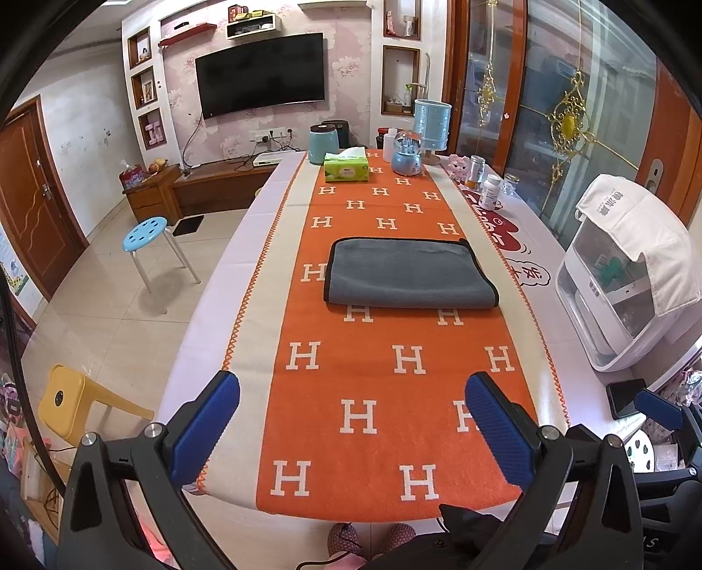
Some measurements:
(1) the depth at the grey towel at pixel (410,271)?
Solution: 478 millimetres
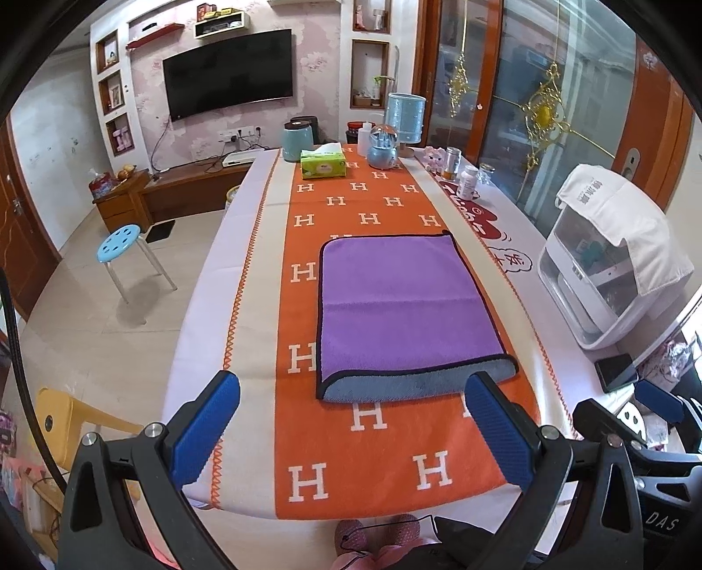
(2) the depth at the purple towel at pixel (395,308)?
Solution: 433 millimetres
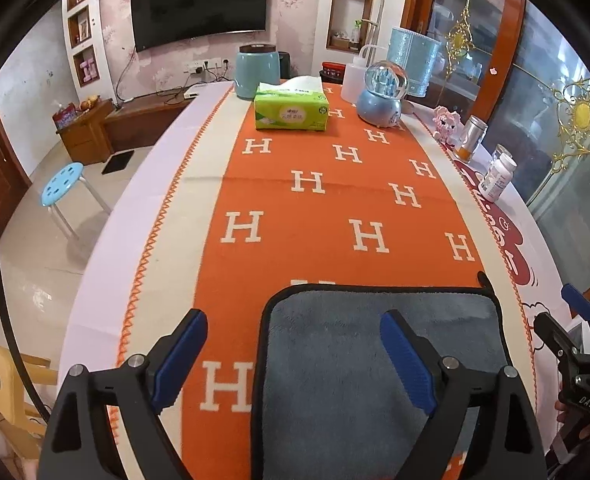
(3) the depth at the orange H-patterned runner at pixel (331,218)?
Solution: 291 millimetres
